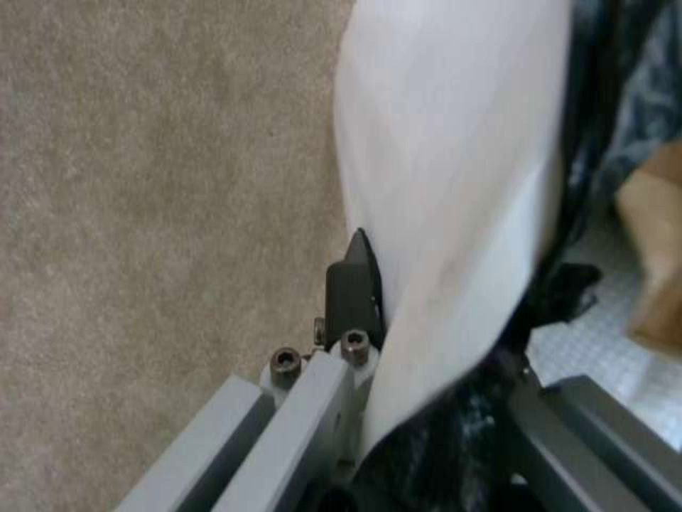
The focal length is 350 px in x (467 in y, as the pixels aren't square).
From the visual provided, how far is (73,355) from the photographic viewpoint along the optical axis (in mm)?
319

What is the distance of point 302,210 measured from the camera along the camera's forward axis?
1.501 ft

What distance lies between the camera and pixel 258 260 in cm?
42.0

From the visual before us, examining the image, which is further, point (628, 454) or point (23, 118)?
point (23, 118)

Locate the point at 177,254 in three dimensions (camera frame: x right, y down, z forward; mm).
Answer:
(-172, 0, 367)

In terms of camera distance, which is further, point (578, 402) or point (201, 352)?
point (201, 352)

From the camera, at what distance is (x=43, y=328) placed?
0.306m

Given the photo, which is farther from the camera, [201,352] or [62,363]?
[201,352]

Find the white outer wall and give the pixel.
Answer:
(441, 177)

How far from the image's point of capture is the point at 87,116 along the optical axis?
0.319m

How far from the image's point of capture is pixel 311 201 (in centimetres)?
46.6

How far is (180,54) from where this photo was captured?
0.362 metres

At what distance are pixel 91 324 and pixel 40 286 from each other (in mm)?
47

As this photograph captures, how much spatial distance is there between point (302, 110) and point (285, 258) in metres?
0.145

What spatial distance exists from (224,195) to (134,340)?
0.145 meters

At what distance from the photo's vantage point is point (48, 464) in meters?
0.310

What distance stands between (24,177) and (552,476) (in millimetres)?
396

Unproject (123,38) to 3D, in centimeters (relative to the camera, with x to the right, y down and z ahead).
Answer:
(-20.9, -15.6, 33.3)
